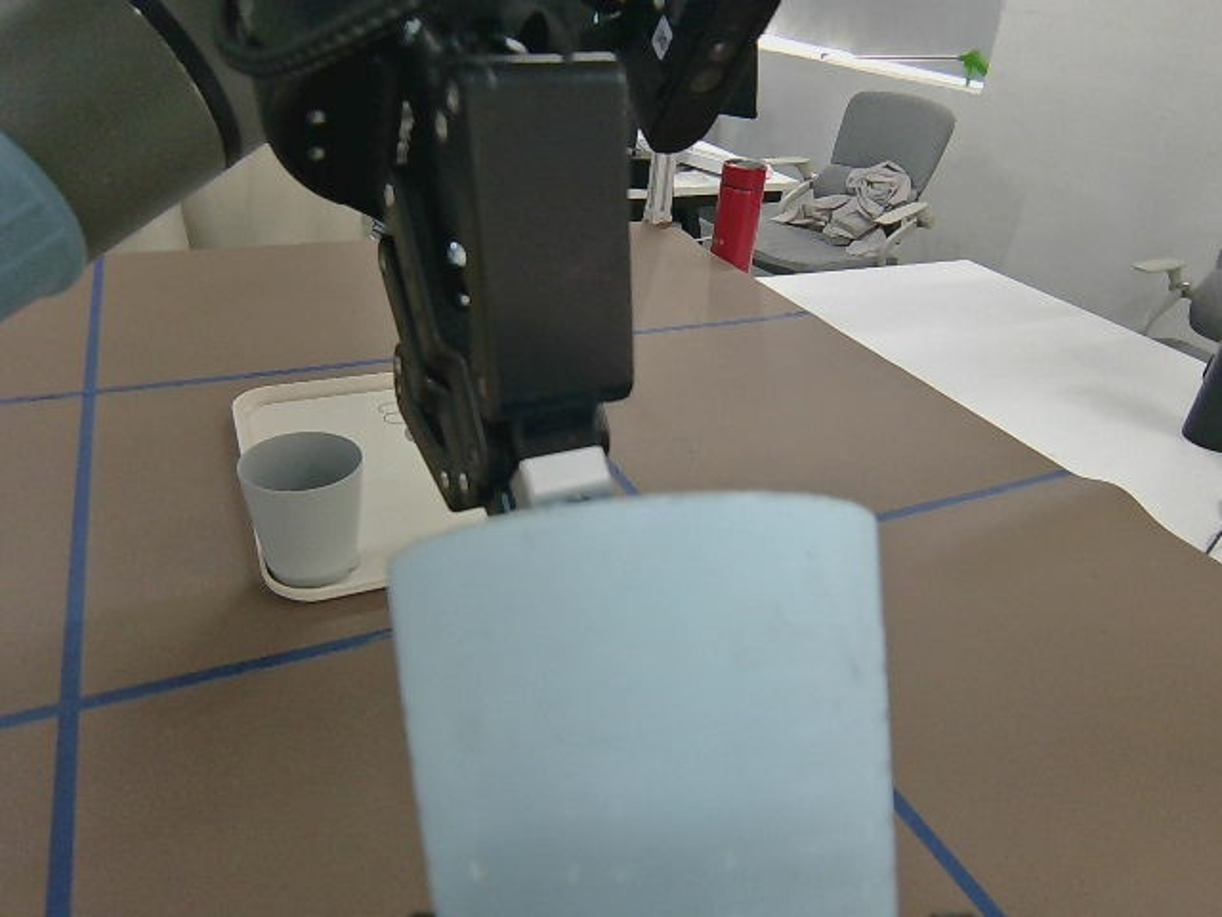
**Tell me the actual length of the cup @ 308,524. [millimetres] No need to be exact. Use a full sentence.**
The object referred to as the cup @ 308,524 is roughly 101 mm long.

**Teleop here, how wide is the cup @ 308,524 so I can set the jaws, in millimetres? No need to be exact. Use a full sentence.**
The width of the cup @ 308,524 is 65 mm.

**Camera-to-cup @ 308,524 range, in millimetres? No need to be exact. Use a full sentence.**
The depth at the cup @ 308,524 is 554 mm.

